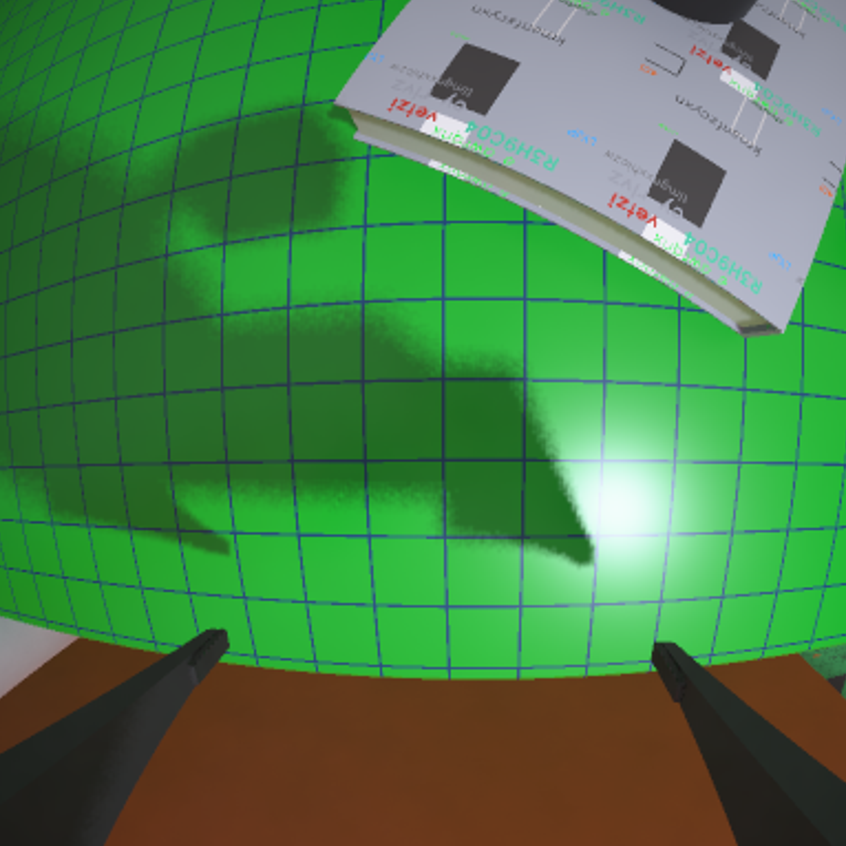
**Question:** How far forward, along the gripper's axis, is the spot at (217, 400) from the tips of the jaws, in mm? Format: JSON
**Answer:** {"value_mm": 38}

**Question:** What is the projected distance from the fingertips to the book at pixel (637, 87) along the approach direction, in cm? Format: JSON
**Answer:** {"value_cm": 1.8}

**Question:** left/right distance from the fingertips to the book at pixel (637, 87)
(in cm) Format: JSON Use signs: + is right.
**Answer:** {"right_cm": 4.9}

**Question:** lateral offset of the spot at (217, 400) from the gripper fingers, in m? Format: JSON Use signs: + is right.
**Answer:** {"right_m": -0.066}

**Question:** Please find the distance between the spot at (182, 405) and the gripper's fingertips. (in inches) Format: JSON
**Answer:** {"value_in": 4.1}

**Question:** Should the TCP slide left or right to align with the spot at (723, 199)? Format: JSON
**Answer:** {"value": "right"}

